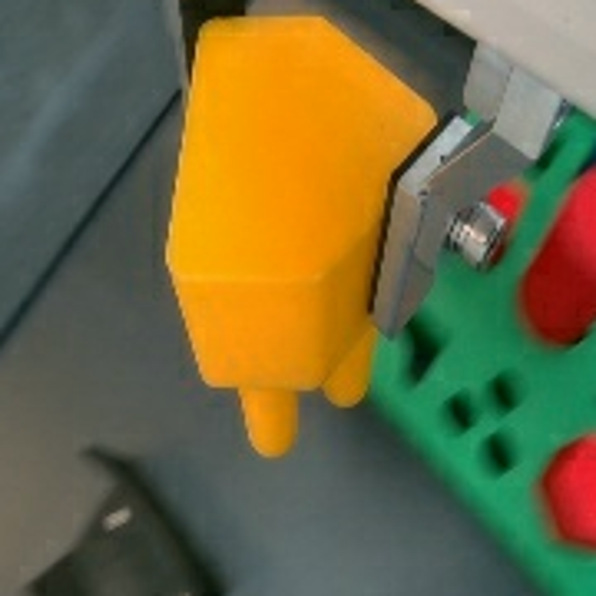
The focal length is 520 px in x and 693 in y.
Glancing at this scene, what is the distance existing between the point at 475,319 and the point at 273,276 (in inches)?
12.06

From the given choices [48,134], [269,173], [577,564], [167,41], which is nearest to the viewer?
[269,173]

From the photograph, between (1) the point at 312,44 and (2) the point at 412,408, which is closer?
(1) the point at 312,44

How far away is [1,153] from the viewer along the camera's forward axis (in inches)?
18.37

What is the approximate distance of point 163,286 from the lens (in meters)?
0.480

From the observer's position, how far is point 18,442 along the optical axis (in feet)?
1.517

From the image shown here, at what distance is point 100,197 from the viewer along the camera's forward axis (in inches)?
20.02

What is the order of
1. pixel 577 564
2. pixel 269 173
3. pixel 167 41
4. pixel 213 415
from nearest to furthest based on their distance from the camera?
pixel 269 173 < pixel 577 564 < pixel 213 415 < pixel 167 41

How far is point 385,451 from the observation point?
0.415 meters

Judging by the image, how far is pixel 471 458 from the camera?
358 millimetres

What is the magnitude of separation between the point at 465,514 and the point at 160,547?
227 millimetres

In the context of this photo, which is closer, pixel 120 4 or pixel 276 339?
pixel 276 339

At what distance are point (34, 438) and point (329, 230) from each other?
1.456ft

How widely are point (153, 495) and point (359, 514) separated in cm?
16.7

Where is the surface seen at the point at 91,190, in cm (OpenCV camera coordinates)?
(-20.5, -8.0, 50.3)

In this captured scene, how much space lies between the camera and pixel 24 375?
0.477 meters

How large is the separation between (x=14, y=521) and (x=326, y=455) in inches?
11.03

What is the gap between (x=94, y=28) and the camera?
0.487 metres

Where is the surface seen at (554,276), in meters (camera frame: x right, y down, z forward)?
(0.153, -0.010, 0.314)

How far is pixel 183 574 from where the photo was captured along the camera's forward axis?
1.155 ft

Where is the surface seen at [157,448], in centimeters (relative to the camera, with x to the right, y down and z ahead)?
(-12.2, 9.8, 44.2)

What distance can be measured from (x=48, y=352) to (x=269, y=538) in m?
0.249
